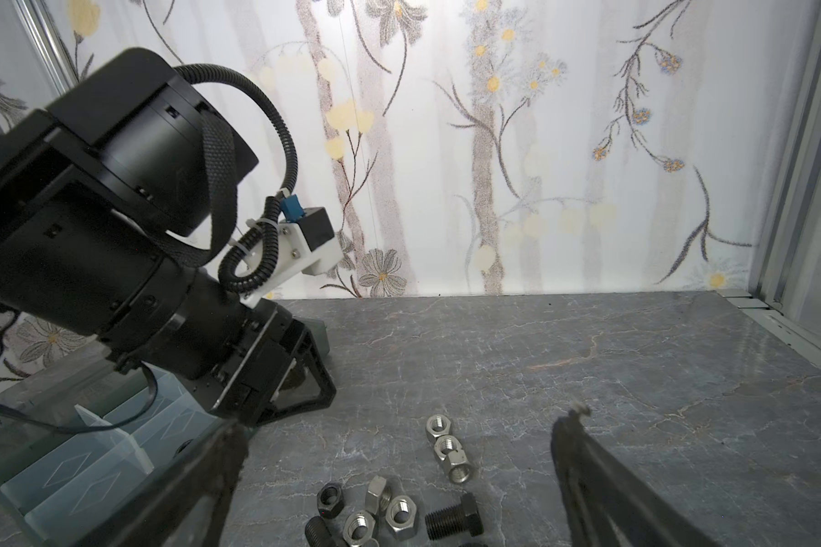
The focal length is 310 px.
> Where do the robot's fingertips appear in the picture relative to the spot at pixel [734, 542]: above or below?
In the picture, the robot's fingertips are above the spot at pixel [734, 542].
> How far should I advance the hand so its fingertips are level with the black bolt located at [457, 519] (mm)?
About 64 mm along the axis.
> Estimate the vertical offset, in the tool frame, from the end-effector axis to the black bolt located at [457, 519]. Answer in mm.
Go 172 mm down.
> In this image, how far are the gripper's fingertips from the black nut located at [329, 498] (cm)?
approx 23.9 cm
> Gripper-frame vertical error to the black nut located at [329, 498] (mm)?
It's 211 mm down.
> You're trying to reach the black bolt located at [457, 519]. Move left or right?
For the black bolt located at [457, 519], it's right.
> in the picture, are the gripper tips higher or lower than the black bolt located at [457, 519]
In the picture, the gripper tips appear higher than the black bolt located at [457, 519].
